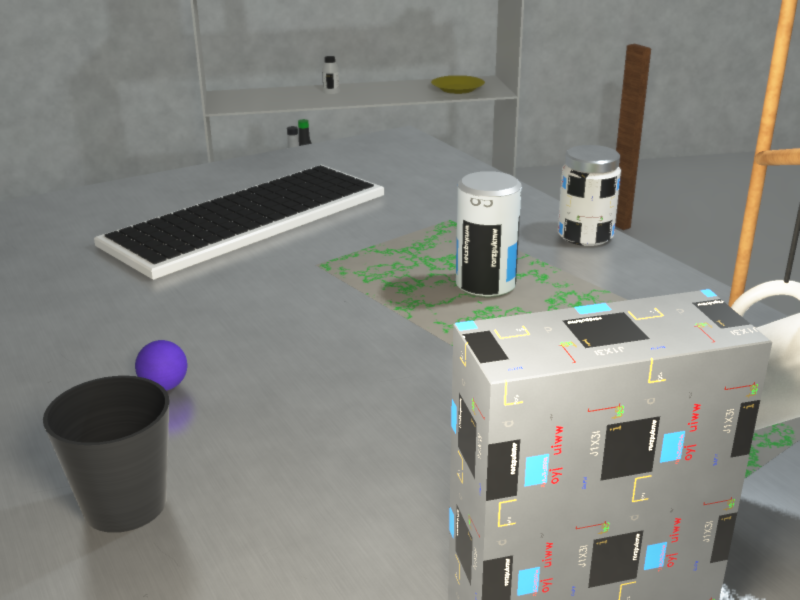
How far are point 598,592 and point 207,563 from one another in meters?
0.272

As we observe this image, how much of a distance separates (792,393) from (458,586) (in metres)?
0.270

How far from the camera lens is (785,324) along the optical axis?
66.0 centimetres

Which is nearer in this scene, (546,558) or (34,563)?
(546,558)

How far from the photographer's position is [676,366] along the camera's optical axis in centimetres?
48.3

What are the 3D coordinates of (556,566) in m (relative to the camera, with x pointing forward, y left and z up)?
(0.529, -0.089, -0.151)

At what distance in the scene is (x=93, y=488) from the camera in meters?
0.653

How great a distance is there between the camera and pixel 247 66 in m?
3.438

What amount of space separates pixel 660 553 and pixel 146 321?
1.967ft

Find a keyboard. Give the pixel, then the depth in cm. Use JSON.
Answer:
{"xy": [235, 220], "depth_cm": 115.0}

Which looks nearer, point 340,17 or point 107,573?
point 107,573

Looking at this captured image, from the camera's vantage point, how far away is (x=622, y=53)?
366.0cm

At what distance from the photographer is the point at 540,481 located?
1.628 ft

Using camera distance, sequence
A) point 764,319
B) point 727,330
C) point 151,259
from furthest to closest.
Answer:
point 151,259 → point 764,319 → point 727,330

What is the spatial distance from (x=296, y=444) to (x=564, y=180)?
1.639 feet

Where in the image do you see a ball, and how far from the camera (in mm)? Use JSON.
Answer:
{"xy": [162, 363], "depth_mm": 818}

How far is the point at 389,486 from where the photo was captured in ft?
2.373

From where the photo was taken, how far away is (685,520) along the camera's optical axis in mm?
538

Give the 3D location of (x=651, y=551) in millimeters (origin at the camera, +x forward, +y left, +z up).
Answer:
(543, -147, -147)
